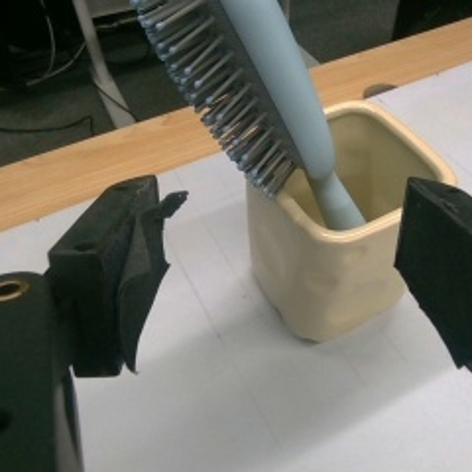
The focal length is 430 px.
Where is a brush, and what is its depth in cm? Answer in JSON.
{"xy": [223, 42], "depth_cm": 13.8}
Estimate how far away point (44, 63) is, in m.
1.635
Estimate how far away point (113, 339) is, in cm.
8.2
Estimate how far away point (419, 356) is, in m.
0.255
